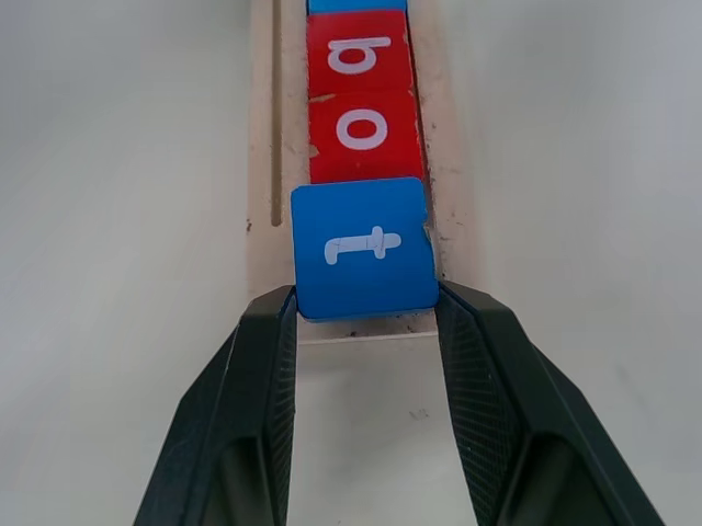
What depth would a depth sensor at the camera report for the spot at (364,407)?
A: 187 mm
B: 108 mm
B
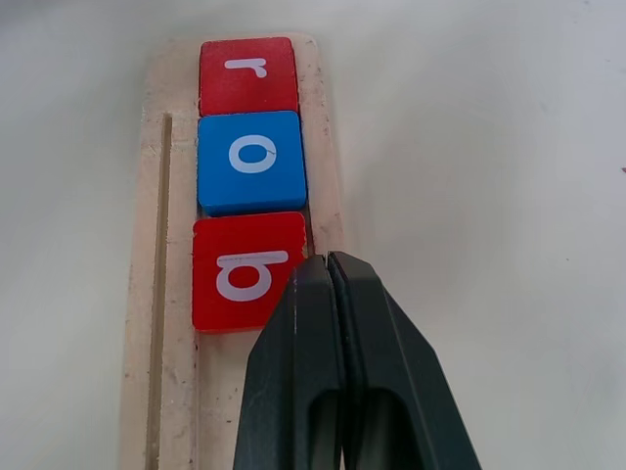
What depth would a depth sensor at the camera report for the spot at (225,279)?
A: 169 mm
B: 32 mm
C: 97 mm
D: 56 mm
C
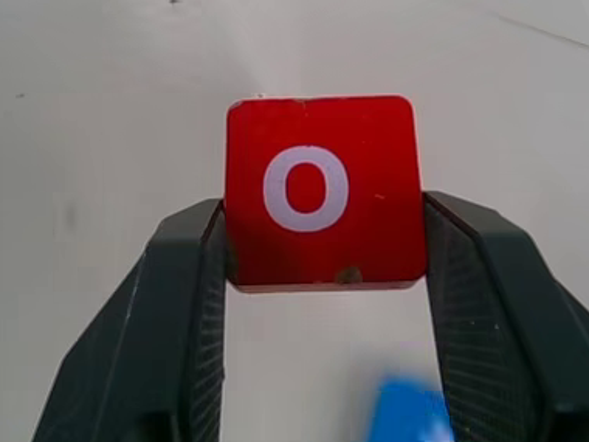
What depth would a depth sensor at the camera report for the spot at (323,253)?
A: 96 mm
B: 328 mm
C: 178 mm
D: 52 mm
A
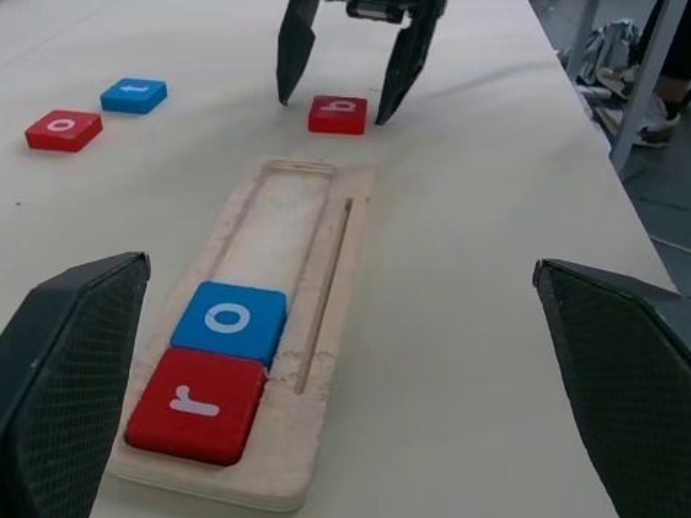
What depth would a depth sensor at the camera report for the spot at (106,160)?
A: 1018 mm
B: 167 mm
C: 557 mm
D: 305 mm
D
